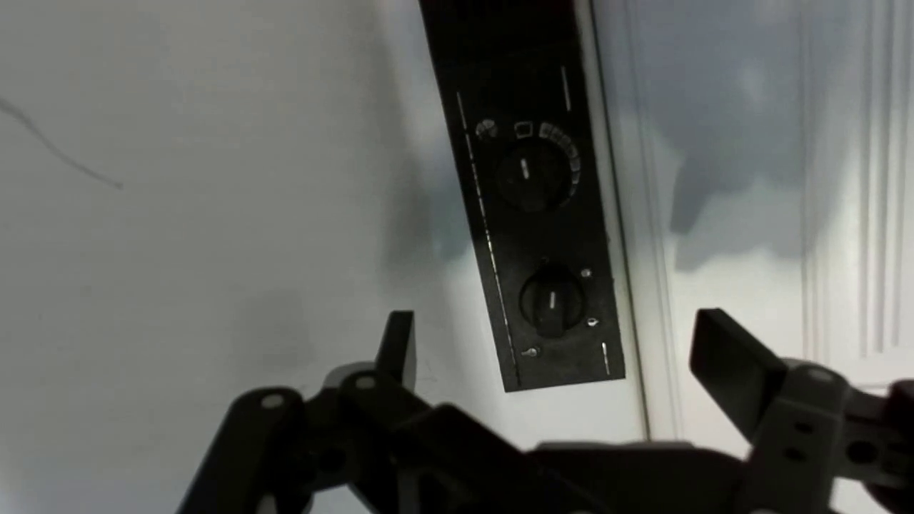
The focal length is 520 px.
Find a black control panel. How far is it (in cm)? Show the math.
Position in the image: (553, 231)
Edges: (463, 199), (597, 177)
Size in the image = √((597 − 463)² + (199 − 177)²) = 136 px
Real size ≈ 4.9 cm
Distance = focal length × real size / size in the image = 520 × 4.9 / 136 = 18.7 cm
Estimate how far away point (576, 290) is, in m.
0.20
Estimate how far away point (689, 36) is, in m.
0.17
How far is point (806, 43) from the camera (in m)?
0.17
